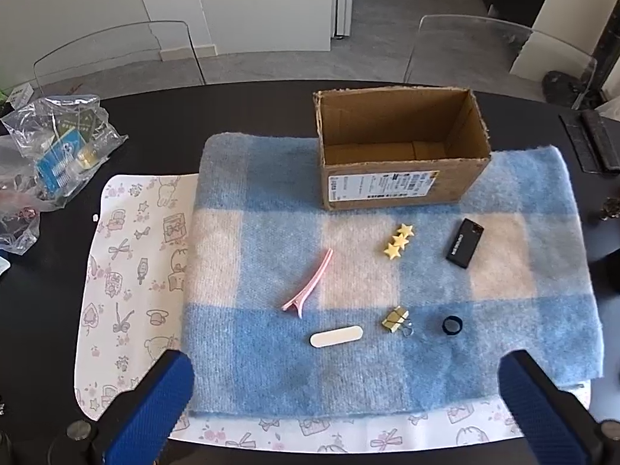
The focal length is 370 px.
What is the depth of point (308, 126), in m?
0.577
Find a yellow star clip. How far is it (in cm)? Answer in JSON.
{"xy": [397, 242], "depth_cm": 47.4}
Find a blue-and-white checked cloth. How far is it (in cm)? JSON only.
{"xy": [385, 375], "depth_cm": 41.5}
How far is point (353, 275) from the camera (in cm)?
46.6
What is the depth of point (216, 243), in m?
0.460
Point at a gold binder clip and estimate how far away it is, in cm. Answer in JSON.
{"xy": [396, 319], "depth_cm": 43.9}
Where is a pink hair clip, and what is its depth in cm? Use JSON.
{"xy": [312, 283], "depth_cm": 45.0}
